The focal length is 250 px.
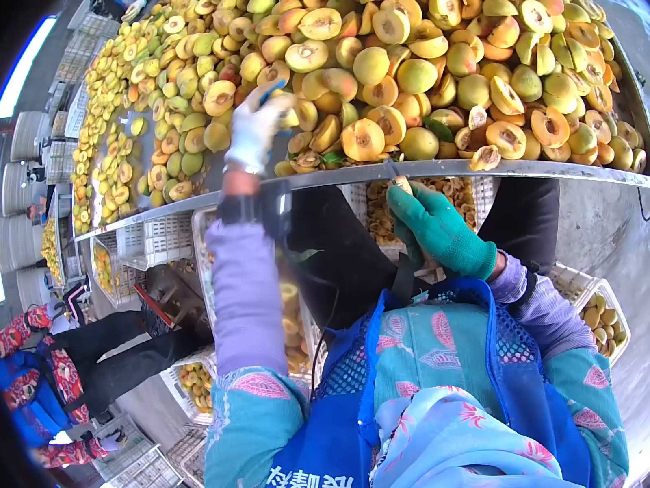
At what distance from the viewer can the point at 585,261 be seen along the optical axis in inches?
20.11

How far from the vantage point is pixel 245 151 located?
279mm

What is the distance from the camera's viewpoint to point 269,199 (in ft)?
0.947

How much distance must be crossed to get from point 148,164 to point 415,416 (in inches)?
31.23

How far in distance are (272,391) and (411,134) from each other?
1.148 feet

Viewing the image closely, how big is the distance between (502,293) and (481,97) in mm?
254

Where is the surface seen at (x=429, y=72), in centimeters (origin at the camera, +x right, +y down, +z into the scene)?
(13.1, -22.9, 25.2)

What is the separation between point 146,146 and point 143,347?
0.856m

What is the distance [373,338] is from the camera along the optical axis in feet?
0.694

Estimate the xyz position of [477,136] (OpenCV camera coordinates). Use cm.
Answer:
(20.9, -15.3, 27.7)

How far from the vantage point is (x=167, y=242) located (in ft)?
2.962

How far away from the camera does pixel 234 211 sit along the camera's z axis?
11.23 inches

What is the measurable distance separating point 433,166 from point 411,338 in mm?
212

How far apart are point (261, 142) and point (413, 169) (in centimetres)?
19.3

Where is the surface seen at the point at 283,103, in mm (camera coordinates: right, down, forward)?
(-56, -175, 275)

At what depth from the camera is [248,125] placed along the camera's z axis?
10.56 inches

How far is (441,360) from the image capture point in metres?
0.199

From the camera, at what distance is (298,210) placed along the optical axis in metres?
0.397
